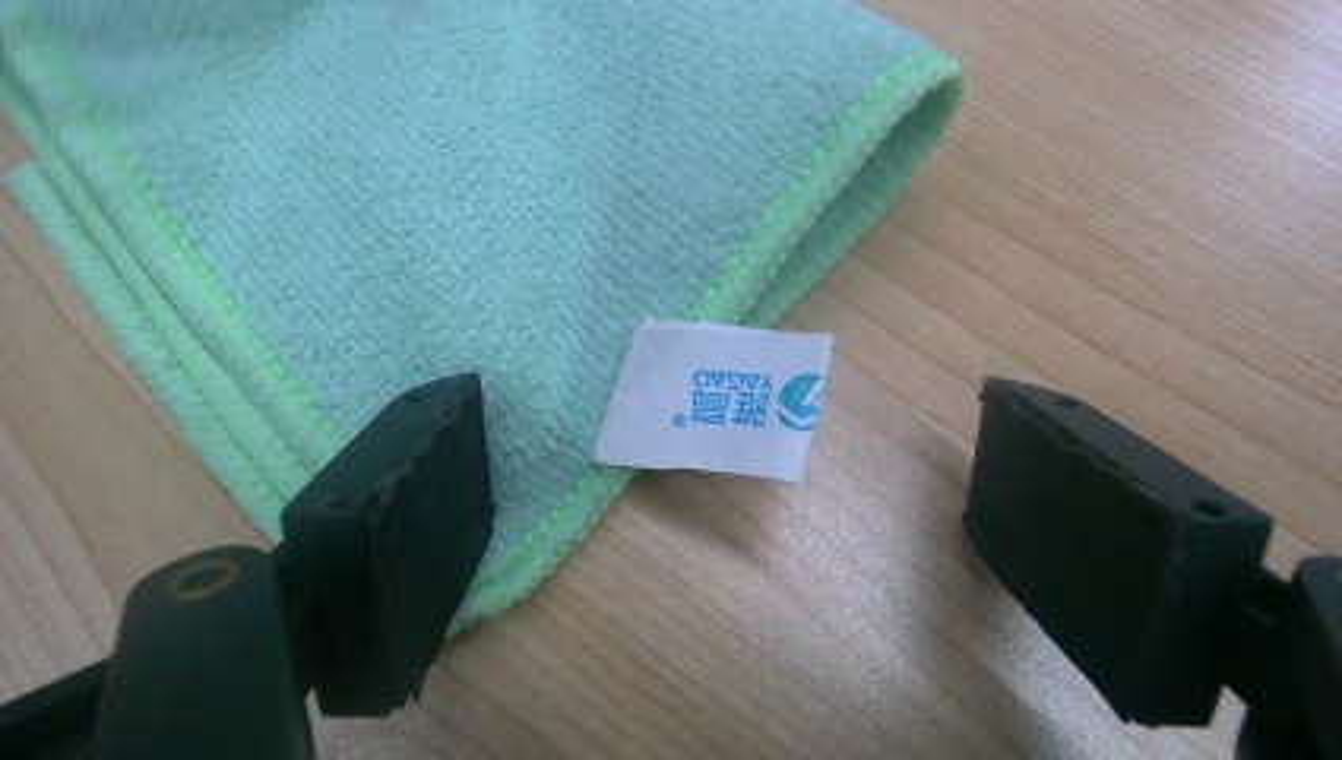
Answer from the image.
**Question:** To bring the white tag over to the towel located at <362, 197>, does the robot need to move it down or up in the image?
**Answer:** up

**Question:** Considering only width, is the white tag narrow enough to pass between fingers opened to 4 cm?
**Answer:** yep

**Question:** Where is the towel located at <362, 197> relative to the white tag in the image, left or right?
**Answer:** left

